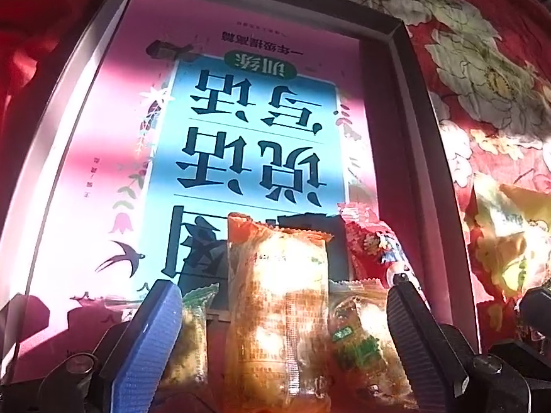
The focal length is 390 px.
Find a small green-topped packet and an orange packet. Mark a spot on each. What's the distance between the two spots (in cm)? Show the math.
Small green-topped packet: pixel (189, 344), depth ≈ 13.8 cm
Orange packet: pixel (280, 322), depth ≈ 15.3 cm
Offset across the image ≈ 3.5 cm
Depth offset = 15.3 - 13.8 = 1.5 cm
Total distance = √(offset across the image² + depth offset²) = √(3.5² + 1.5²) = 3.8 cm
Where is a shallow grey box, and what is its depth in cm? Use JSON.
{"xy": [412, 83], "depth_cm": 27.1}
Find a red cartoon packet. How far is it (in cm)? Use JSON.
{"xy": [368, 243], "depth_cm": 18.5}
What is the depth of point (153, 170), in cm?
19.4
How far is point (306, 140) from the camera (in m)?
0.23
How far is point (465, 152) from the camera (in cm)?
27.5
